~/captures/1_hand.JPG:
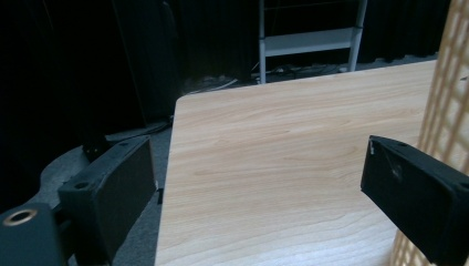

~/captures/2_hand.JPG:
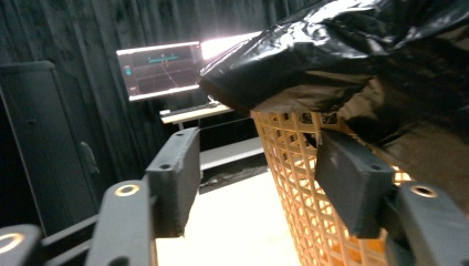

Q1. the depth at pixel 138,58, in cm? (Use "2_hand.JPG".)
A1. About 166.9 cm.

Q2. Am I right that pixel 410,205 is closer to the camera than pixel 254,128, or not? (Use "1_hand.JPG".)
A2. Yes.

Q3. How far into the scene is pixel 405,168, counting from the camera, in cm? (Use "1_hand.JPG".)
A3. The depth is 7.6 cm.

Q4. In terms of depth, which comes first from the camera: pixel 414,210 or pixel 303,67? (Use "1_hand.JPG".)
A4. Pixel 414,210 is the nearer one.

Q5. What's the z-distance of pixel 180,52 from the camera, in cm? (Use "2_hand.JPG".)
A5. Approximately 177.2 cm.

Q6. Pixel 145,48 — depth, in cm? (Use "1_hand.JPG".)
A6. 123.5 cm.

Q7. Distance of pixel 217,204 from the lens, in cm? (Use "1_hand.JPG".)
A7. 26.1 cm or so.

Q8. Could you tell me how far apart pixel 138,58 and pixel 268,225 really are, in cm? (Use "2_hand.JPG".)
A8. roughly 160.7 cm

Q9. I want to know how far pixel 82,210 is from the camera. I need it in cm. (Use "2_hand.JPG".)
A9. Its depth is about 126.7 cm.

